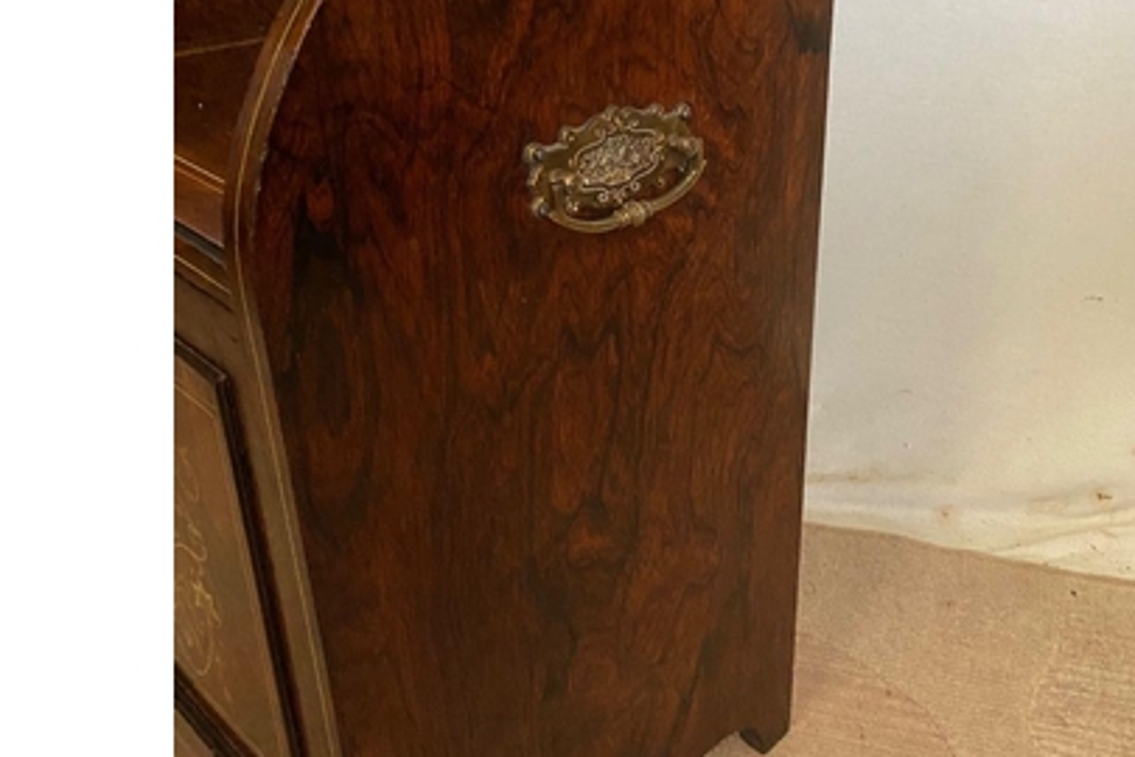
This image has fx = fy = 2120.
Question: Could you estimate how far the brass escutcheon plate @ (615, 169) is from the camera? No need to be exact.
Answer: 48 inches.

